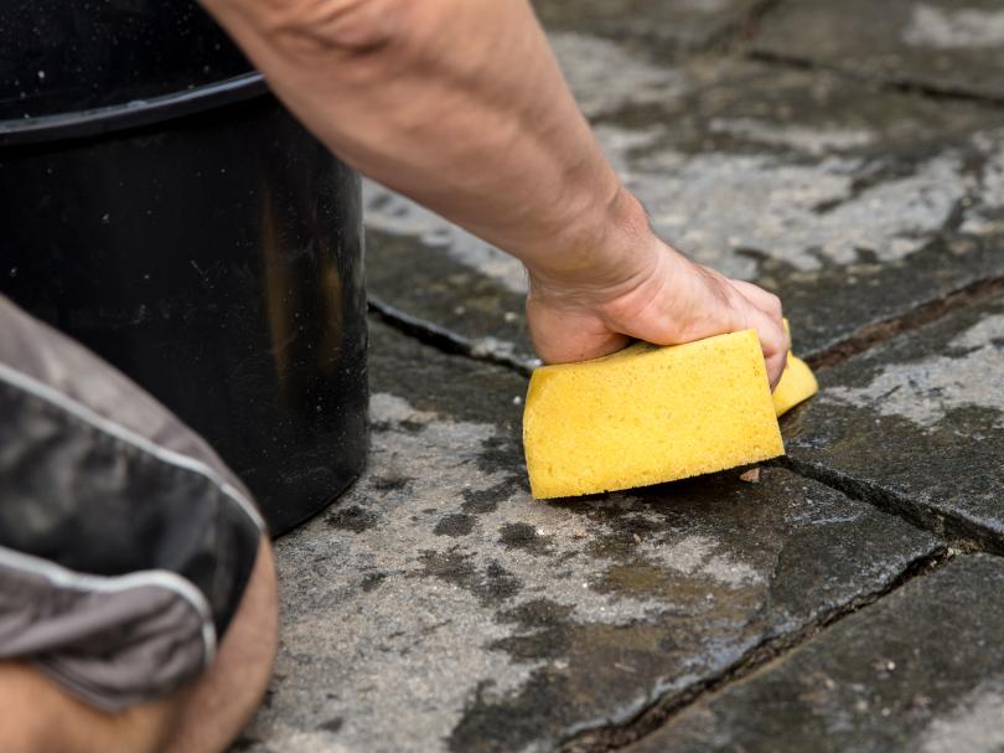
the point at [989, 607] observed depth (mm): 873
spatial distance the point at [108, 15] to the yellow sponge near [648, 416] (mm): 279
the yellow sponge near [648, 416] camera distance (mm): 938
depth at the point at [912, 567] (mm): 906
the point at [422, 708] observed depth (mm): 841
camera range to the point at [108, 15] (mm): 922
